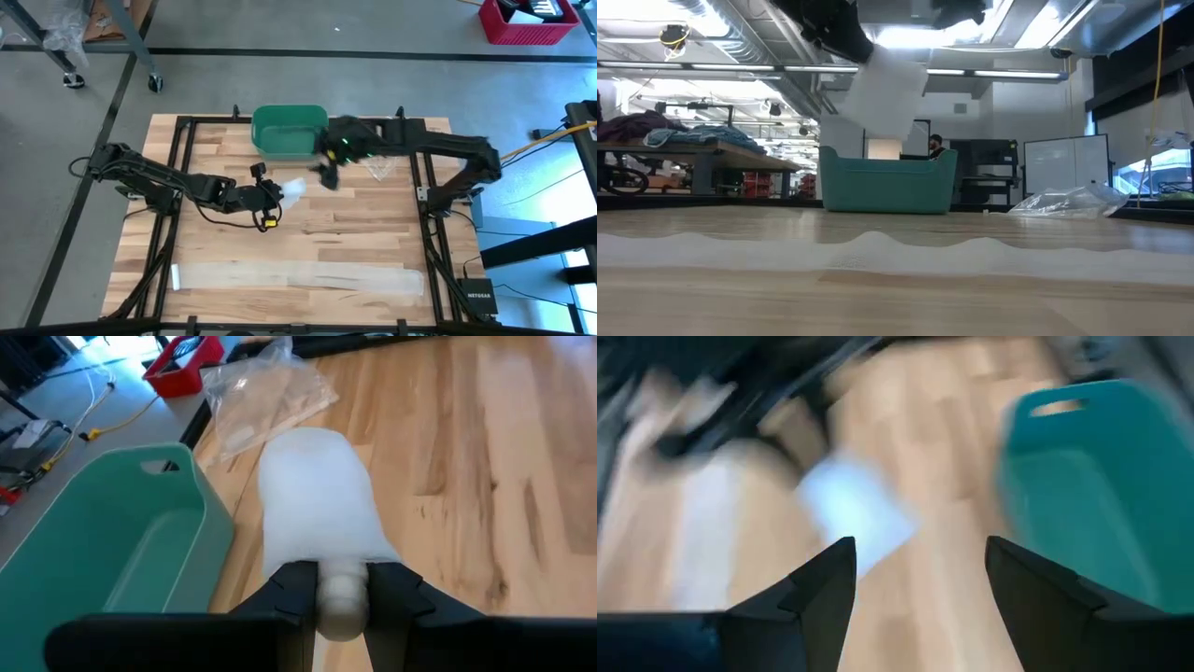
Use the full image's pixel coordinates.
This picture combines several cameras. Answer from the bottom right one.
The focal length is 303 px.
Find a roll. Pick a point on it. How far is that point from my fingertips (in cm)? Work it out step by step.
Where the fingertips would meet: pixel (924, 553), depth ≈ 10.9 cm
Roll: pixel (853, 513), depth ≈ 41.7 cm
Forward = object depth - fingertip depth = 41.7 - 10.9 = 30.8 cm
Right of the fingertips ≈ -6.7 cm
Down from the fingertips ≈ -0.2 cm
Straight-line distance = sqrt(forward^2 + right^2 + down^2) = sqrt(30.8^2 + (-6.7)^2 + (-0.2)^2) = 31.5 cm
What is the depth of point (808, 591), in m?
0.07
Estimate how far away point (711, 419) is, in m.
0.19
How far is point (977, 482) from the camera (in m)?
0.43
